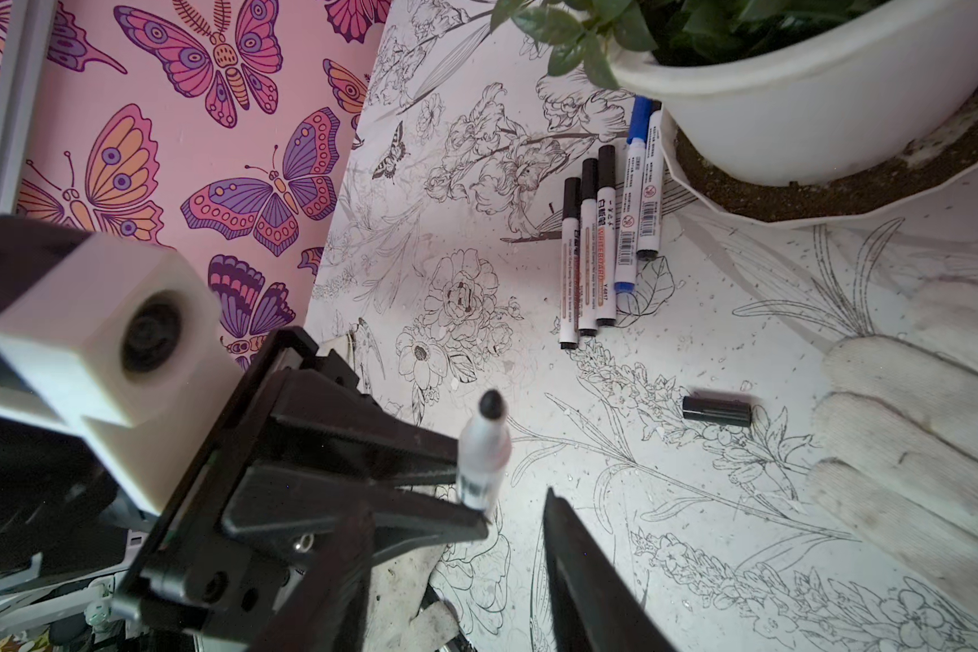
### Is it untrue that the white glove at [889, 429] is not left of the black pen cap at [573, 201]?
No

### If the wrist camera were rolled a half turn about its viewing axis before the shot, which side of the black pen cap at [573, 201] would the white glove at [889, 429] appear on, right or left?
Left

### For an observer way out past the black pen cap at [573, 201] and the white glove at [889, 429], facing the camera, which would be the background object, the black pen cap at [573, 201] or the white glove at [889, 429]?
The white glove

